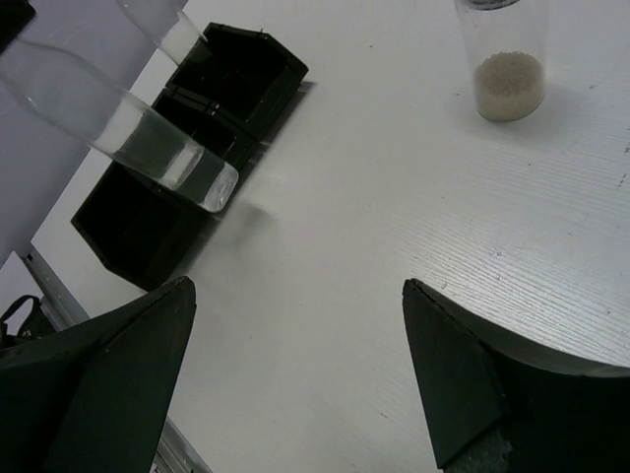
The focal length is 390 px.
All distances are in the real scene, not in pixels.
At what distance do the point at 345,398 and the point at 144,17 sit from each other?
49.7cm

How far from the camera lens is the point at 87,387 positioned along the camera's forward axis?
79 millimetres

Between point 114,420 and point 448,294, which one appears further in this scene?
point 448,294

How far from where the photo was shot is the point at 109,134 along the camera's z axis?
31.3 centimetres

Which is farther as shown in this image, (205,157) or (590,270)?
(205,157)

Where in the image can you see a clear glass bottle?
(148,138)

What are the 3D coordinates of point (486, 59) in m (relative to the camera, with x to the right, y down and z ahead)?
(0.145, -0.154, 0.323)

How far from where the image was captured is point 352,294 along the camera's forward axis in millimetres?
399

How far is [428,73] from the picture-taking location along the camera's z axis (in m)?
0.451

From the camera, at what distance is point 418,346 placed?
4.99 inches

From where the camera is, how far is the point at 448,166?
39.8 cm

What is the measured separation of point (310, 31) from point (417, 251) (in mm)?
398

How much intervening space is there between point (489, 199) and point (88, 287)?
1.966 ft

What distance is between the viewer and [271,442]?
383mm

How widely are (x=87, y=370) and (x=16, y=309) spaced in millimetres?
765

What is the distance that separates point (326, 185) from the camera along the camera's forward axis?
46.3cm

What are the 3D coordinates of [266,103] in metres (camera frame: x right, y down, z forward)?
(-0.064, -0.181, 0.504)
